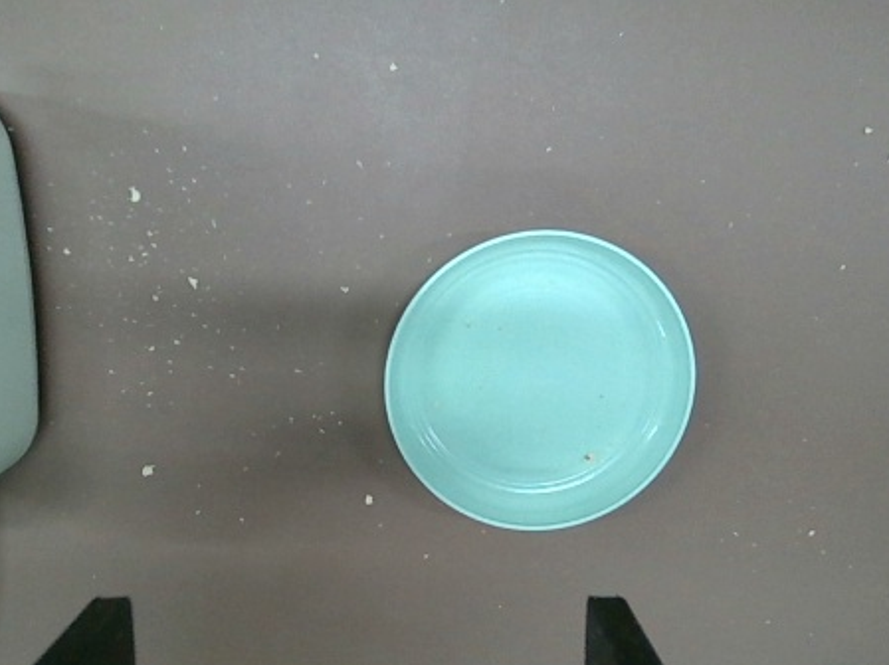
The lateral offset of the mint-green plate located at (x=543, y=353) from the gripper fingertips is 9.7 centimeters to the right.
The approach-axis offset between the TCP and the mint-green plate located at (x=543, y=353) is 34.1 centimeters.
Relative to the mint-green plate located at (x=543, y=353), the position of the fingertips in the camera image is lower.
